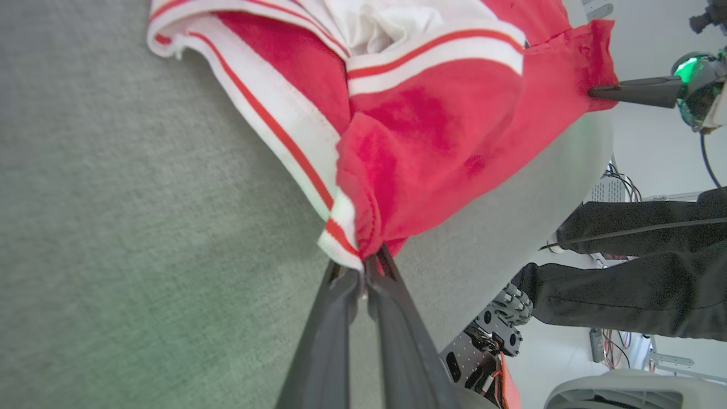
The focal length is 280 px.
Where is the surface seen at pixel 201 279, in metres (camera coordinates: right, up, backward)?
(-0.066, -0.036, -0.114)

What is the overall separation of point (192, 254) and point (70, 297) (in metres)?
0.041

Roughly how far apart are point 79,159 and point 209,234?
5.2 centimetres

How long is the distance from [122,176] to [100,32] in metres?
0.057

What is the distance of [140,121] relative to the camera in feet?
0.352

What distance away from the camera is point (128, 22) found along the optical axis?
0.355 feet

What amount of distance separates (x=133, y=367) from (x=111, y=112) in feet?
0.320

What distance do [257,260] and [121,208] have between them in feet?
0.178

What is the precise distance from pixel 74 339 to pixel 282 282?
2.97 inches

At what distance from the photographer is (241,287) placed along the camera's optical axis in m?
0.122

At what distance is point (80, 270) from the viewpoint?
9.6cm

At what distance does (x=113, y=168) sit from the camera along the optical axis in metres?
0.102

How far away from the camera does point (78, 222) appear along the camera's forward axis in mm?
96

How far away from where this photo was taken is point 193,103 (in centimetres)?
11.1

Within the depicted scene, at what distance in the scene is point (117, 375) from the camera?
100 mm

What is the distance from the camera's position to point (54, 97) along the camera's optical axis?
96 mm

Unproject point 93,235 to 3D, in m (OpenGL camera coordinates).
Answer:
(-0.097, -0.016, -0.098)

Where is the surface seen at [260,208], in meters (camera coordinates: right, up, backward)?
(-0.044, -0.007, -0.124)
